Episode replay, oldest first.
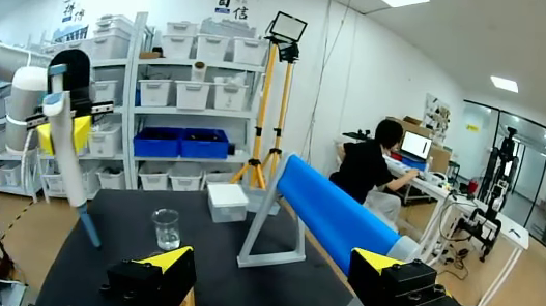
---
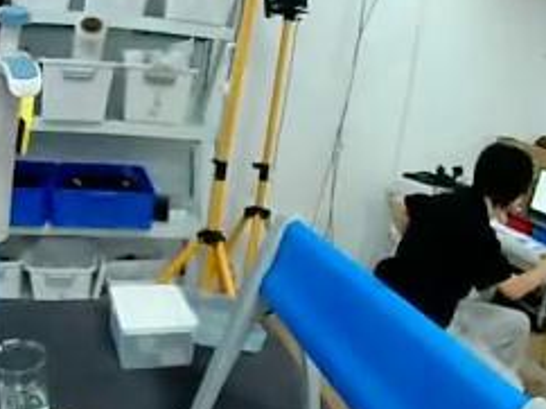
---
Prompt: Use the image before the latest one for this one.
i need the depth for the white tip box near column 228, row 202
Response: 61.0 cm

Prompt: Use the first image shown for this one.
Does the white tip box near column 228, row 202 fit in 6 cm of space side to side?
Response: no

